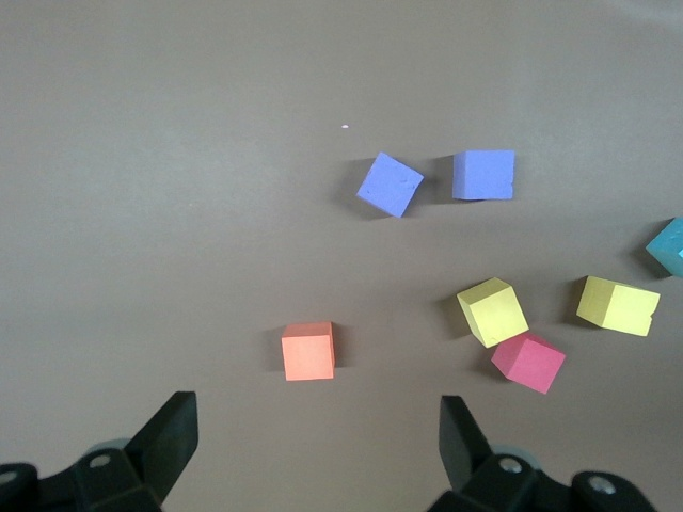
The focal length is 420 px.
Of the two upright gridlines in a rule-of-thirds overlay, which one, right or left, is more distant from the yellow block at <494, 315>?
Answer:
Left.
Picture this frame reflected across its vertical center line. On which side of the red matte foam cube at <527, 360>, left or right, does the orange block at <306, 341> land?
Answer:
Right.
In a left-right mirrored copy of the photo, which side of the yellow block at <494, 315> is the orange block at <306, 341> on, left or right?
Answer:
Right.
